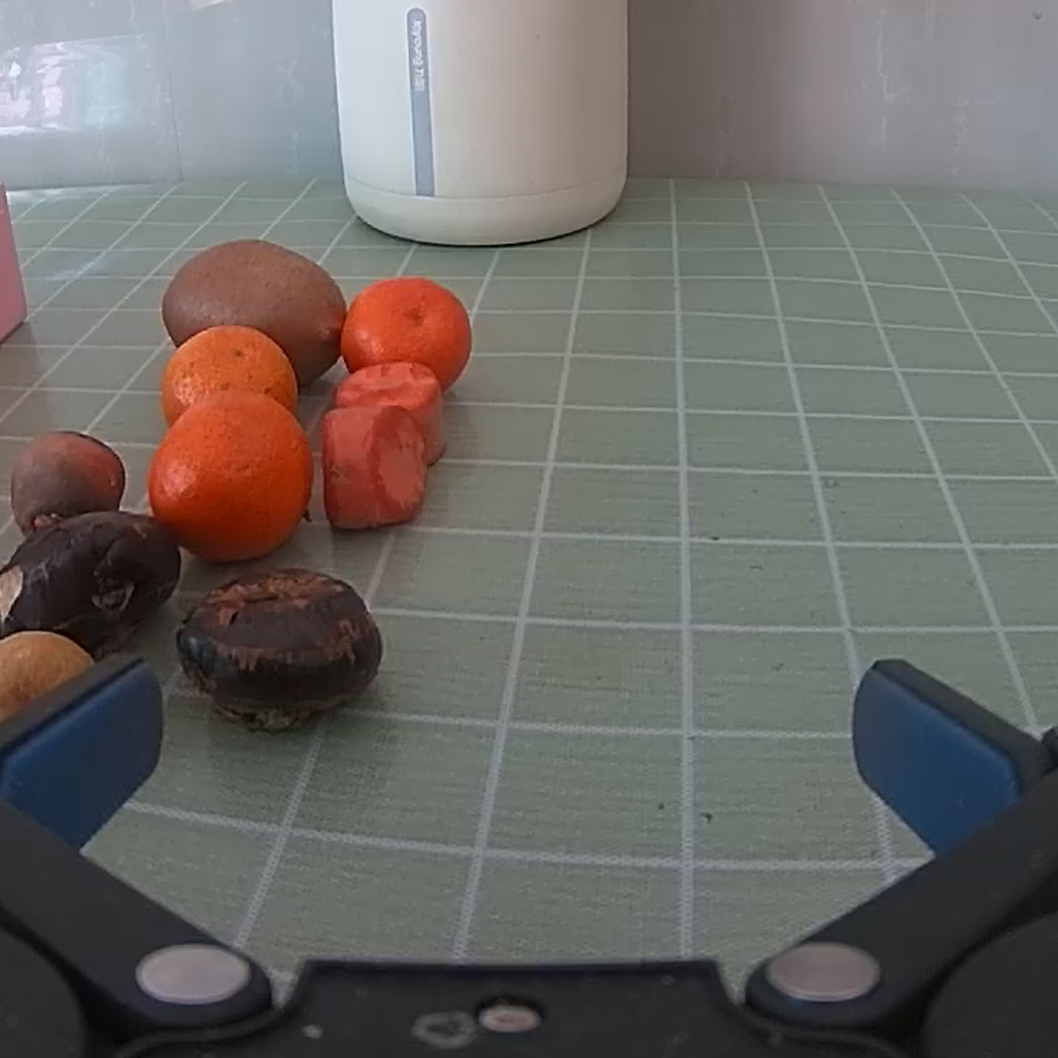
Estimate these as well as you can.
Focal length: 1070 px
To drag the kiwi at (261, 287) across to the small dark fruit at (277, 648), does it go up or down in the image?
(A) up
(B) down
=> (B)
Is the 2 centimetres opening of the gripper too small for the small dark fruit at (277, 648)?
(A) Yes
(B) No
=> (A)
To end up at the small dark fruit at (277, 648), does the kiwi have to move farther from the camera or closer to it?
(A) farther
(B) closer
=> (B)
